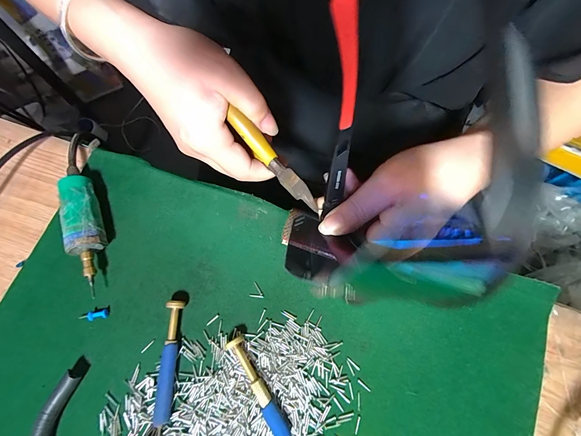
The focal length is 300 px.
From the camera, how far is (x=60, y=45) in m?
1.097

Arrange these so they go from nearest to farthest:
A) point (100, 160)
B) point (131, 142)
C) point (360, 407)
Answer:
point (360, 407) → point (100, 160) → point (131, 142)

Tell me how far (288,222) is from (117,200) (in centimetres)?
15.9

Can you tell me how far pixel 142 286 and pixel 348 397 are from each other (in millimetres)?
189

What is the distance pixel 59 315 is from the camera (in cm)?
24.8

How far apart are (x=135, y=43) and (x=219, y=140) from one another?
7.5cm

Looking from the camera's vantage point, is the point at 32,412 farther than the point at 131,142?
No

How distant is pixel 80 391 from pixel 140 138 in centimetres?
116.2

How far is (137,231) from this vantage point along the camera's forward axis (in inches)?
10.57

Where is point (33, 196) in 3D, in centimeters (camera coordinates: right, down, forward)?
(-24.0, -2.0, 28.0)

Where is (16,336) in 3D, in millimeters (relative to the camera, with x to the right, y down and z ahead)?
(-222, 96, 244)

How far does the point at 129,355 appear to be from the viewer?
0.238m

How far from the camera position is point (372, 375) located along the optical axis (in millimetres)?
234

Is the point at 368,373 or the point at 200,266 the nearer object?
the point at 368,373

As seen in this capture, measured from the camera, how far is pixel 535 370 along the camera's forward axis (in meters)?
0.233

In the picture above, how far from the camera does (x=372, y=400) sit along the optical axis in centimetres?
22.9

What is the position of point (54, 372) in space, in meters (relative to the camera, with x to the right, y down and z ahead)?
(-0.185, 0.121, 0.236)

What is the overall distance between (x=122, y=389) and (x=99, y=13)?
0.854ft

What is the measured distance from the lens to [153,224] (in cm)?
27.1

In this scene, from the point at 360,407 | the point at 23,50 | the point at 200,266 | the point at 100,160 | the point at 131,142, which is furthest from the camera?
the point at 131,142

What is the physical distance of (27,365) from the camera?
0.776 feet

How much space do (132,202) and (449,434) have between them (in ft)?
1.053

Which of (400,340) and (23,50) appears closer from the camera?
(400,340)
